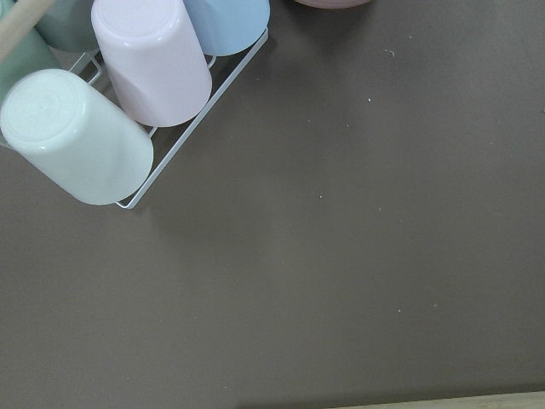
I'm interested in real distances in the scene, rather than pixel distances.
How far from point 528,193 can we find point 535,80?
11.9 cm

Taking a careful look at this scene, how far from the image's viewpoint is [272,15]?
40.9 centimetres

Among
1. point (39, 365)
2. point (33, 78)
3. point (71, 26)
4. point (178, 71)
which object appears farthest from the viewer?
point (39, 365)

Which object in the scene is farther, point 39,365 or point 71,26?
point 39,365

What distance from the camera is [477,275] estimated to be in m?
0.389

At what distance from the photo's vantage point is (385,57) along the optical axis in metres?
0.407

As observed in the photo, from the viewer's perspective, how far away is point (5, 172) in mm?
393

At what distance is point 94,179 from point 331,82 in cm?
25.0

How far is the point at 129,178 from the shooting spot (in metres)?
0.293

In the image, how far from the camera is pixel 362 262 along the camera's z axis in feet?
1.276

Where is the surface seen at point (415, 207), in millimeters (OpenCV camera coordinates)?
(142, 1, 394)

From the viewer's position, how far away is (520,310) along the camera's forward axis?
38.7cm

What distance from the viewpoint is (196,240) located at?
0.389 metres

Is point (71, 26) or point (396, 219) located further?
point (396, 219)

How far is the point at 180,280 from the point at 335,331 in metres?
0.159

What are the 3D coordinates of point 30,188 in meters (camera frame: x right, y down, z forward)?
(-0.240, -0.018, 0.392)

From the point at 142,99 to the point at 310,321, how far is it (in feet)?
0.818
